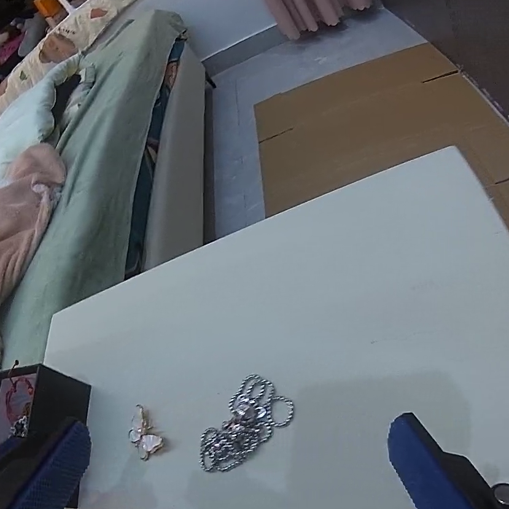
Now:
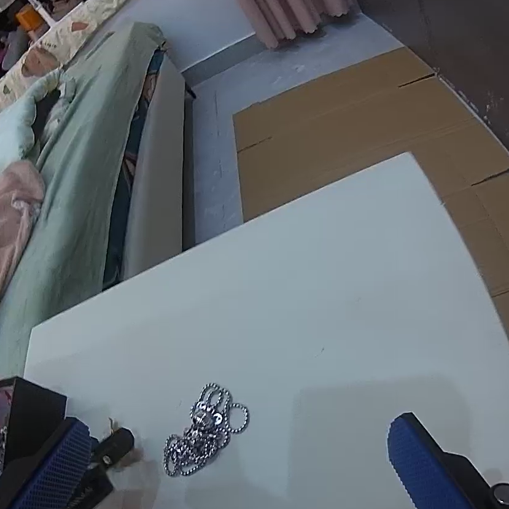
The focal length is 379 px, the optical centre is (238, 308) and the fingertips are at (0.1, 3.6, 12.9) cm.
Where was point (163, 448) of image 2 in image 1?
[199, 442]
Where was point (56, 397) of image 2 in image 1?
[79, 386]
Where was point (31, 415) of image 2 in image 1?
[52, 404]
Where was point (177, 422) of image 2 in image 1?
[215, 414]
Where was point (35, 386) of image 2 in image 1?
[58, 374]
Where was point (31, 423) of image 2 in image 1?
[51, 413]
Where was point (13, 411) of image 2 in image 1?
[35, 399]
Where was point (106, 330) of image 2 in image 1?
[135, 317]
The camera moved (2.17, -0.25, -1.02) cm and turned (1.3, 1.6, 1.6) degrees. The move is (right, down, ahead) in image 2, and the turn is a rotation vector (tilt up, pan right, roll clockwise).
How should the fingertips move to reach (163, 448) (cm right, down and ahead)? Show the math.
In image 1: (199, 442)
Lens distortion: too large to triangulate
Depth by eye ≈ 25.3 cm
Right of the camera ≈ -5.4 cm
Down from the camera ≈ 10.0 cm
Offset = (right, down, depth) - fingertips = (-5.4, 10.0, 25.3) - (0.1, 3.6, 12.9) = (-5.5, 6.4, 12.4) cm
Between the fingers? no
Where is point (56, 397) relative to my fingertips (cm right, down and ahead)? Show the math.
In image 1: (79, 386)
Lens distortion: too large to triangulate
Depth by eye ≈ 31.9 cm
Right of the camera ≈ -17.1 cm
Down from the camera ≈ 8.4 cm
Offset = (right, down, depth) - fingertips = (-17.1, 8.4, 31.9) - (0.1, 3.6, 12.9) = (-17.2, 4.8, 19.0) cm
Between the fingers? no
